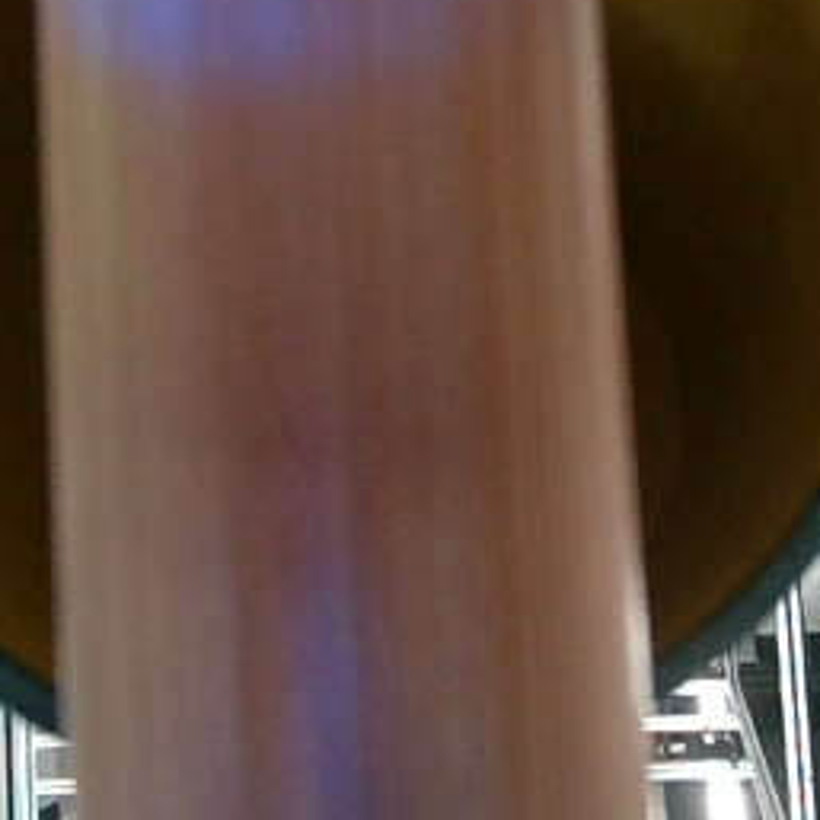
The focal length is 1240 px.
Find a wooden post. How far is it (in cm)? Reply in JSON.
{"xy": [352, 662], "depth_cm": 7.0}
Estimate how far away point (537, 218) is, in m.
0.069
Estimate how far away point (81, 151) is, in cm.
7.0
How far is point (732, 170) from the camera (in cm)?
13.2
